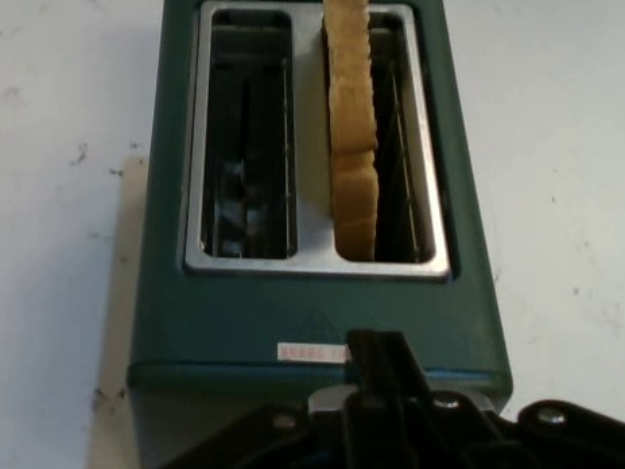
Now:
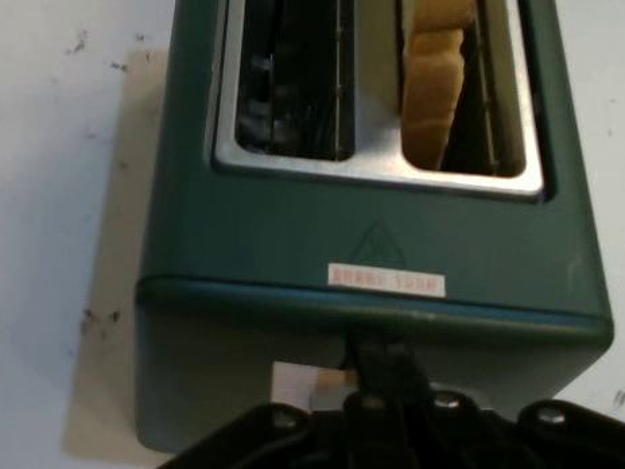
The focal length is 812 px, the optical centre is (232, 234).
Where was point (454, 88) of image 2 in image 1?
[372, 194]
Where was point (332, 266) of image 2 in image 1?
[280, 345]
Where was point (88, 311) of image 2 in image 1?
[98, 391]
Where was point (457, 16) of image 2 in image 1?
[364, 143]
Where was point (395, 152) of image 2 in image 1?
[330, 248]
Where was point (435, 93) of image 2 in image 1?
[358, 199]
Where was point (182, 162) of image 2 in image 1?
[160, 268]
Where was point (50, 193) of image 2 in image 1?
[61, 288]
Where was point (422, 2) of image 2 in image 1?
[336, 134]
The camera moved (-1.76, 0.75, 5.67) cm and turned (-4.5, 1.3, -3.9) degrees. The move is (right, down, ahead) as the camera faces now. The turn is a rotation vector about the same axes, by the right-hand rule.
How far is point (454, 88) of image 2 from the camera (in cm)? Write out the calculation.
Same point in image 1: (372, 194)
Lens distortion: small
Without the rotation = (372, 194) rotated by (4.5, -1.3, 3.9) degrees = (359, 139)
Parallax in x = 359 - 454 = -95 px
Pixels from centre = 359 - 232 = 127 px
Depth = (focal length * move right - pixels from centre * move ahead) / parallax = (812 * (-1.76) - 127 * 5.67) / (-95) = (-1429.12 - 720.09) / (-95) = -2149.21 / (-95) = 22.6 cm
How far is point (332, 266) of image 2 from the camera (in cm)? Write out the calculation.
Same point in image 1: (280, 345)
Lens distortion: small
Without the rotation = (280, 345) rotated by (4.5, -1.3, 3.9) degrees = (256, 283)
Parallax in x = 256 - 332 = -76 px
Pixels from centre = 256 - 232 = 24 px
Depth = (focal length * move right - pixels from centre * move ahead) / parallax = (812 * (-1.76) - 24 * 5.67) / (-76) = (-1429.12 - 136.08) / (-76) = -1565.2 / (-76) = 20.6 cm
